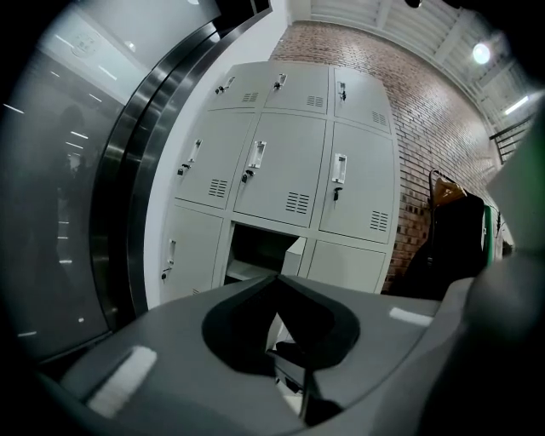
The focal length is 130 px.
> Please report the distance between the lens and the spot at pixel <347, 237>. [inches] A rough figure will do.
The range from the camera to the spot at pixel <347, 237> is 14 inches.
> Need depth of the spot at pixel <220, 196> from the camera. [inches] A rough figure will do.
The depth of the spot at pixel <220, 196> is 17 inches.
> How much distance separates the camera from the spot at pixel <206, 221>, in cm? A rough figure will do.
The spot at pixel <206, 221> sits 43 centimetres from the camera.
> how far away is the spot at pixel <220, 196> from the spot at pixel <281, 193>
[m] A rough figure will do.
As the crow flies, the spot at pixel <281, 193> to the spot at pixel <220, 196> is 0.21 metres.
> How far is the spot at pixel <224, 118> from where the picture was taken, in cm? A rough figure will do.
Measured from the camera, the spot at pixel <224, 118> is 45 centimetres away.
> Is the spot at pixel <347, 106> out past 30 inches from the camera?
no
